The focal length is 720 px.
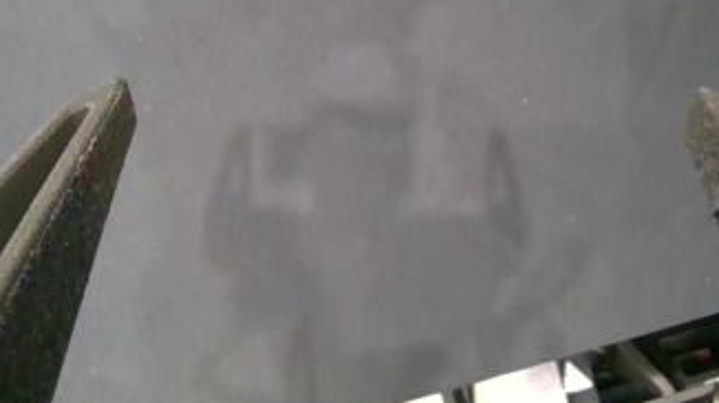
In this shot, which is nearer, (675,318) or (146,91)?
(146,91)

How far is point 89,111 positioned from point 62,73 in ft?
0.660

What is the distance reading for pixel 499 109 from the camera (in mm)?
300

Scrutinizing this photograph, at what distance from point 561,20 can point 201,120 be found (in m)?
0.156

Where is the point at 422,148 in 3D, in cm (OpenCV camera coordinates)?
(2.6, -2.3, 30.2)

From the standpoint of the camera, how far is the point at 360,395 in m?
0.318

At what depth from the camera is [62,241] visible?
0.310ft

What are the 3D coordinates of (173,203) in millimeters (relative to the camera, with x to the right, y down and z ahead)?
(-78, 0, 301)

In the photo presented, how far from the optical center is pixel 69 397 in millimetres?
312

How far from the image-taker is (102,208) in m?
0.113

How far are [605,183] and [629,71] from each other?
0.049 m

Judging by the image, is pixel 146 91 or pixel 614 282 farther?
pixel 614 282

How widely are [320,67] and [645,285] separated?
168 millimetres

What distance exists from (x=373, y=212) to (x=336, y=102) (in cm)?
4.9

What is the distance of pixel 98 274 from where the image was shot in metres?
0.305

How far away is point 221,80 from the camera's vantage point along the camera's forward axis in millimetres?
293

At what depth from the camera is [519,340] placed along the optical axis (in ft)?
1.040

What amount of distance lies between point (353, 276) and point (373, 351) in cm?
3.4

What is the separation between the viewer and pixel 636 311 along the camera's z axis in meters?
0.317

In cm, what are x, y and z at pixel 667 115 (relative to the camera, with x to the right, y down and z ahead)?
(13.1, -3.7, 30.4)
